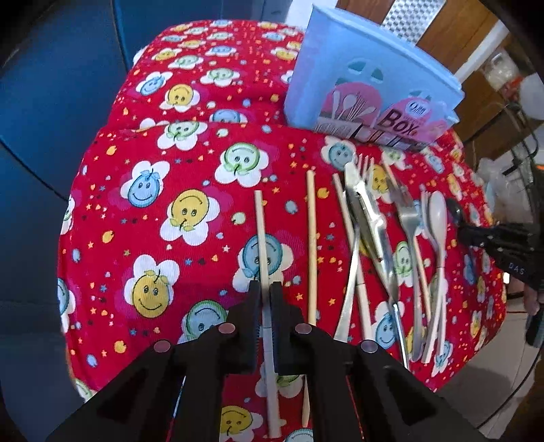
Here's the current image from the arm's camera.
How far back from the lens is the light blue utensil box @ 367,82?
11.2 cm
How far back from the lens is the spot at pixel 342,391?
4.4 cm
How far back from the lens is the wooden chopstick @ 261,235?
13.3 cm
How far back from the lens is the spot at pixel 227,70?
17.8 cm
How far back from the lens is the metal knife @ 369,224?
14.6 cm
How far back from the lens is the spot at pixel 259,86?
17.9 cm
